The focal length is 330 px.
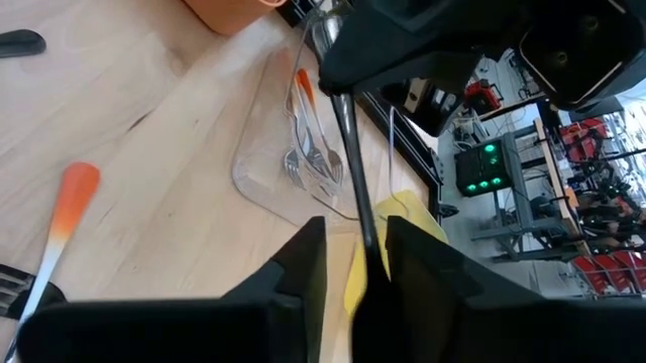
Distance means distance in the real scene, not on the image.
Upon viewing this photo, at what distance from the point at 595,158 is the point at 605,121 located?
1.462 feet

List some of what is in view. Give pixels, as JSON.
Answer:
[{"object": "clear tray", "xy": [273, 160]}]

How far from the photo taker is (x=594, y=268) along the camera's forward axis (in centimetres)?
402.3

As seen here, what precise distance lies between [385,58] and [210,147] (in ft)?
0.75

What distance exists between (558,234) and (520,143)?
3.666 ft

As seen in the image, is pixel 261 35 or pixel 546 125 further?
pixel 546 125

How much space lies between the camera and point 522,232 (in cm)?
298.3

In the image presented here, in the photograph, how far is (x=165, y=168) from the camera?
0.903 ft

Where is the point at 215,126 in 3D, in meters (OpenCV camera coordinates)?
(-0.106, -0.053, 0.326)

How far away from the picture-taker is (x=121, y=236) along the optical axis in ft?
0.78

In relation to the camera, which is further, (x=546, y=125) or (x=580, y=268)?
(x=580, y=268)

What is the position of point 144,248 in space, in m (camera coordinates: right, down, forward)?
(-0.133, 0.052, 0.245)

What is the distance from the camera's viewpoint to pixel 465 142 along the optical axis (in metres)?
3.74

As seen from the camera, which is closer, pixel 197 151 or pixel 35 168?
pixel 35 168

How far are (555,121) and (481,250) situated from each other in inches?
63.09

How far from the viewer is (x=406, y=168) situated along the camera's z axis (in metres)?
0.62

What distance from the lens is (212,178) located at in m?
0.31

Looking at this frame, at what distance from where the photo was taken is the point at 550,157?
306.3cm
